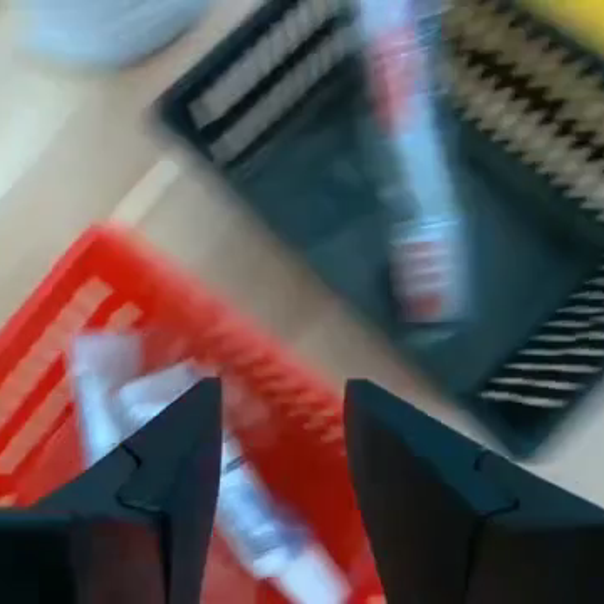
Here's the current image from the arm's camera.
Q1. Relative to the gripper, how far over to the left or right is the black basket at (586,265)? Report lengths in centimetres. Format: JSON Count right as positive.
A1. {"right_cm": 12.0}

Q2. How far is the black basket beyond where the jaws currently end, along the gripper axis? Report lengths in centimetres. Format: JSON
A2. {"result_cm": 9.5}

